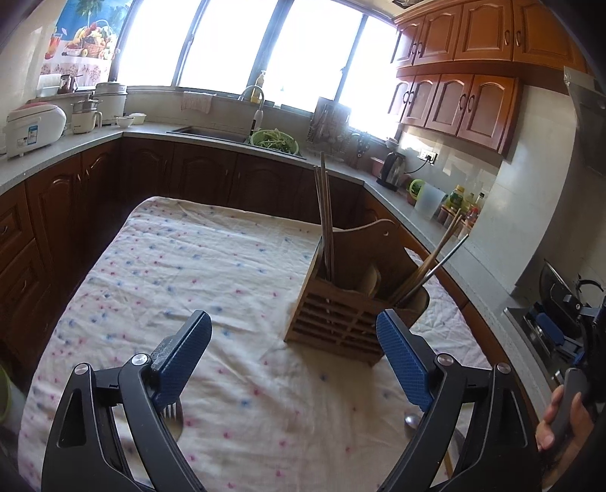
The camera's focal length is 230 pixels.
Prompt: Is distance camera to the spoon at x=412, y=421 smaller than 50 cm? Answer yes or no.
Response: Yes

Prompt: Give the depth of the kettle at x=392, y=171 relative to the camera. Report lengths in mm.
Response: It's roughly 1280 mm from the lens.

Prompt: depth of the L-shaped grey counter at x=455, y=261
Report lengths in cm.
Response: About 62.7 cm from the camera.

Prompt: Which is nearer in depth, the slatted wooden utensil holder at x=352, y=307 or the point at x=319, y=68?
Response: Closer: the slatted wooden utensil holder at x=352, y=307

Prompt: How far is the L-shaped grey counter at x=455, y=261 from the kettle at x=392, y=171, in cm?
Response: Roughly 83.3 cm.

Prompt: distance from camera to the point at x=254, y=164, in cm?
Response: I'd estimate 114.6 cm.

